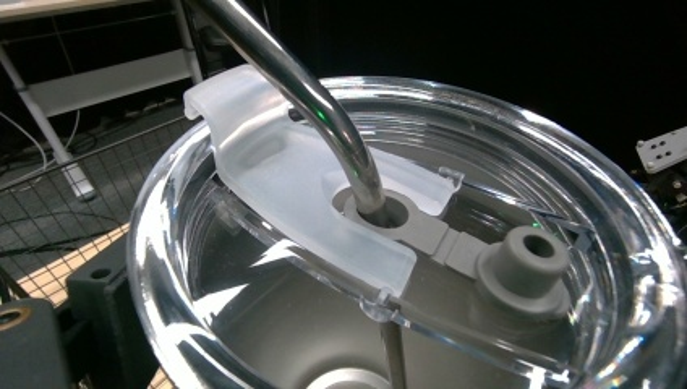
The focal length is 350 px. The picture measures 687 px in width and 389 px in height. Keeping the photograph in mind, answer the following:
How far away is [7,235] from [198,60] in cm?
118.9

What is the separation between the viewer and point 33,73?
1568 millimetres

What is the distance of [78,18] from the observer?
1.586 metres

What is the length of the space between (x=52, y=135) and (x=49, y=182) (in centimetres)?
21.9

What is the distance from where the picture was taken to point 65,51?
160.6cm

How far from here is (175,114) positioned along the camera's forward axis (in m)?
2.166

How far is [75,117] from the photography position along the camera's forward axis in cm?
185.7

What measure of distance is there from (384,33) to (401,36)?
0.248ft

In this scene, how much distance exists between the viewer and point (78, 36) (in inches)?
63.57

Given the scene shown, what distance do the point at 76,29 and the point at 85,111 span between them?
49.8cm

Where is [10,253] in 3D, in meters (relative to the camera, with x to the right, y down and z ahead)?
(-1.219, 0.215, 1.278)

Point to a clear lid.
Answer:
(422, 243)

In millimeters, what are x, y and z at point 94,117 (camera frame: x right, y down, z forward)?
(-1405, -437, 1968)

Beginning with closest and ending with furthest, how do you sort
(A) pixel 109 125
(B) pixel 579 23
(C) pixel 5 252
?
(B) pixel 579 23 → (C) pixel 5 252 → (A) pixel 109 125

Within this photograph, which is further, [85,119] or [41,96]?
[85,119]

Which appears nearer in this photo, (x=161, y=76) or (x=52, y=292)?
(x=52, y=292)

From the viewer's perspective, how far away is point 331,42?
1.414 meters

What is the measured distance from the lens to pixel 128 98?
2.057 metres
